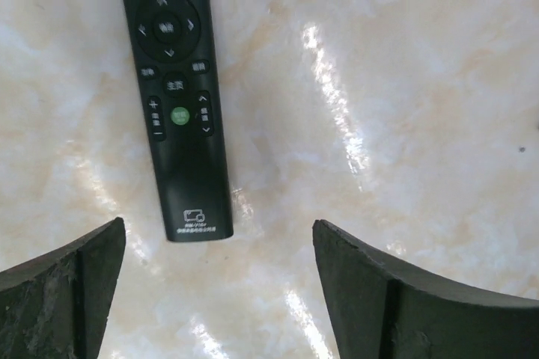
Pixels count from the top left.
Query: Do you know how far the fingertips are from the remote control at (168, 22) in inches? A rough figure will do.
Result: About 4in straight-line.
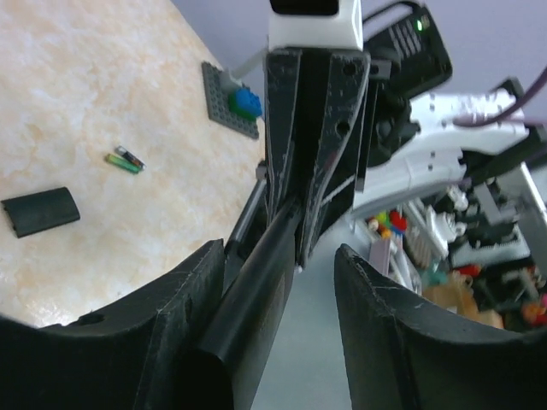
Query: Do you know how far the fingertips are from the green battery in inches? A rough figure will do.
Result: About 15in straight-line.
